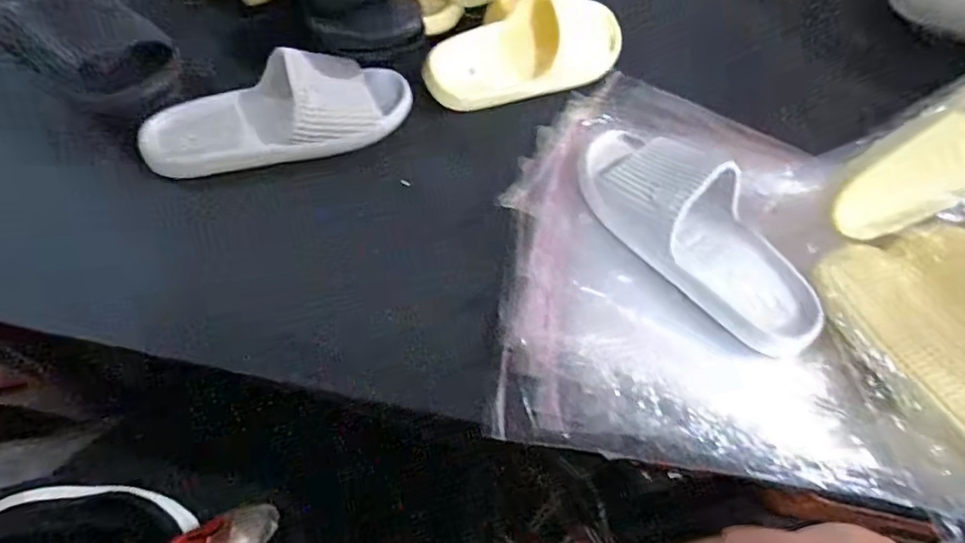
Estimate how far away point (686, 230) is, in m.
0.426
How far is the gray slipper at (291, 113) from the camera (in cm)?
51.7
